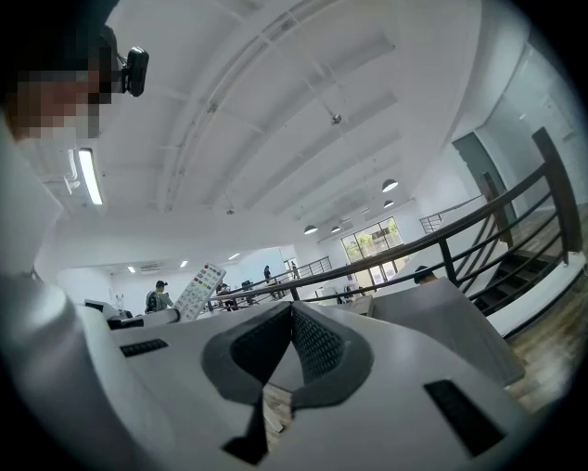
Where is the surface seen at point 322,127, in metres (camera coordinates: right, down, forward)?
(0.716, -2.695, 2.976)

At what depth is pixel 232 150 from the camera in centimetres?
278.2

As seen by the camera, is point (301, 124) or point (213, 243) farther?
point (213, 243)

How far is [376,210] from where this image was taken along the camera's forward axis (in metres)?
7.240

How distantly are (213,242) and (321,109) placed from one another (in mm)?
5188

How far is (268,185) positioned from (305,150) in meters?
1.732

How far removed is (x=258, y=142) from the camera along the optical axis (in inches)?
107.57

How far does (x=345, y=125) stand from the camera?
3.042m

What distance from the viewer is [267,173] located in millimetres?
4098

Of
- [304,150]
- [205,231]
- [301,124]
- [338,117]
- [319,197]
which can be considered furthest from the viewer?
[319,197]

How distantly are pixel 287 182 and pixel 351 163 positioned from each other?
244.2 centimetres

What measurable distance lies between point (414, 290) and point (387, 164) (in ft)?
21.356

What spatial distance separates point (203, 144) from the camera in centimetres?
226.4

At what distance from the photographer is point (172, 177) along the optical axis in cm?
236.9

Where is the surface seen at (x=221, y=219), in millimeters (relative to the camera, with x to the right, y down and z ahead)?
(-2726, -588, 4892)

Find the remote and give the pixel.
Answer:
[199,291]

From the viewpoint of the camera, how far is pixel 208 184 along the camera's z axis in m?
3.433

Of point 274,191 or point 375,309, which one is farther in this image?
point 274,191
